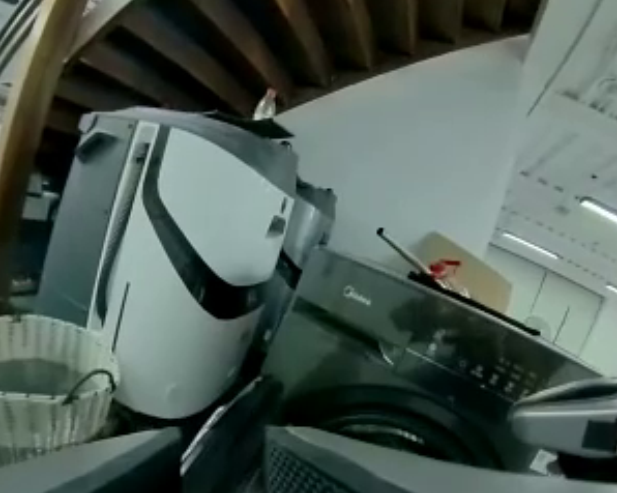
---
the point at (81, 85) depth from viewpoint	47.1 inches
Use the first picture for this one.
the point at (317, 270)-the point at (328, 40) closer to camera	the point at (317, 270)
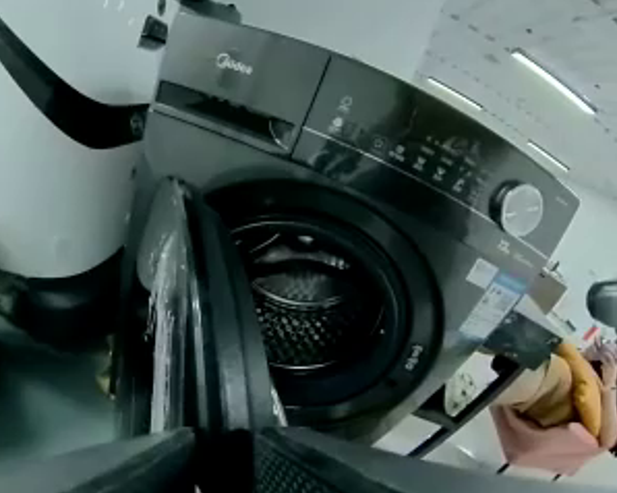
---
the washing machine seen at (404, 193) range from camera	15.2 inches
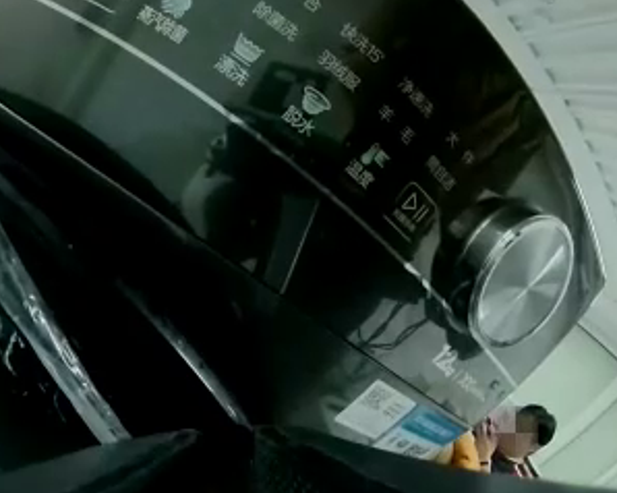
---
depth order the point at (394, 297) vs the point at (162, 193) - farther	the point at (394, 297)
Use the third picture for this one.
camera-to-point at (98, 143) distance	3.6 inches
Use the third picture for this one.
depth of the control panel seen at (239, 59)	3.7 inches
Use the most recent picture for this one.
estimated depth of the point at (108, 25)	3.2 inches
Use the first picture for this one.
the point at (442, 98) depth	72.2 inches
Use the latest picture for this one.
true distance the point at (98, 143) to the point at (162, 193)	1.2 inches
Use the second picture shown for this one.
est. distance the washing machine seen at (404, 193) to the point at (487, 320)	9.2 inches
